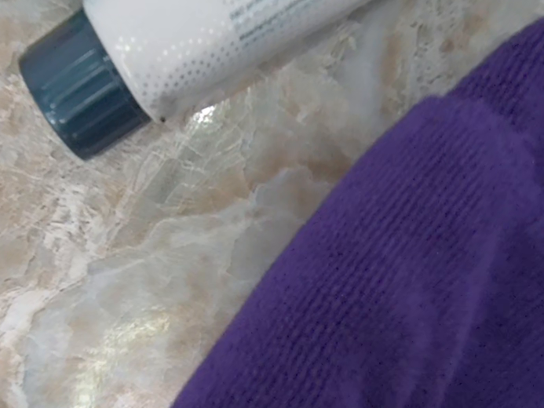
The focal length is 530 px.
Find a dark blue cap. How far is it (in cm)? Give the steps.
Position in the image: (74, 81)
Opposite edges: (41, 112), (115, 66)
Size in the image = sqrt((115 - 41)^2 + (112 - 66)^2) = 87 px
True size ≈ 1.9 cm
Distance from the camera = focal length * true size / size in the image = 530 * 1.9 / 87 = 11.6 cm
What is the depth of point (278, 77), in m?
0.140
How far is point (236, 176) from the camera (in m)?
0.146
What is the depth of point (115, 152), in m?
0.146
